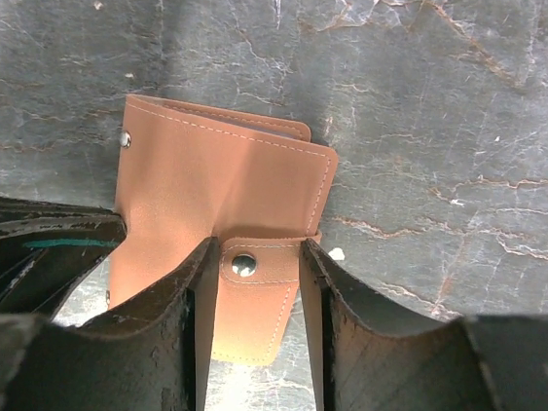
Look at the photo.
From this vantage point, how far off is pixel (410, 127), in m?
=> About 0.151 m from the camera.
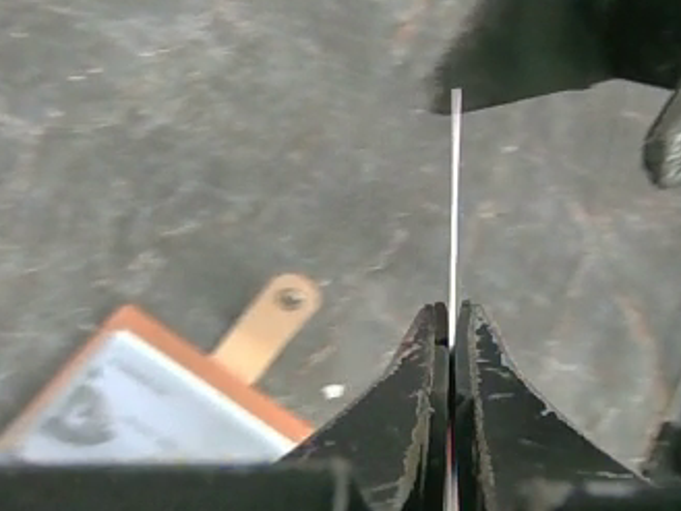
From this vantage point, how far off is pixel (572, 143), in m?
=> About 0.541 m from the camera.
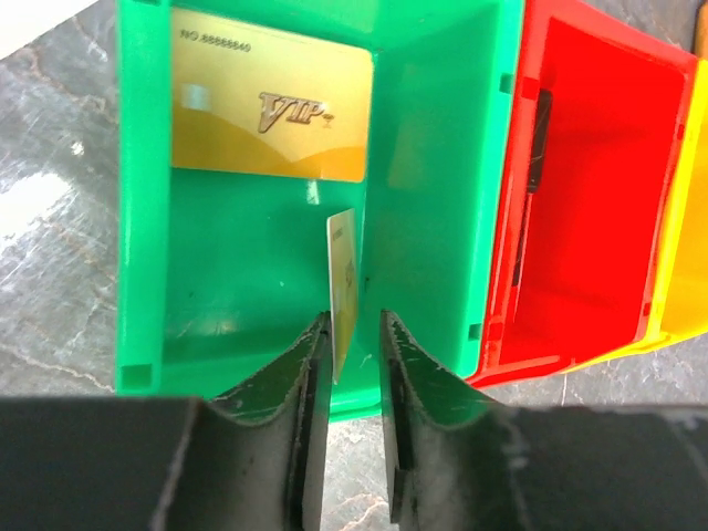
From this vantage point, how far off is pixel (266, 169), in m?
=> About 0.180 m from the camera.
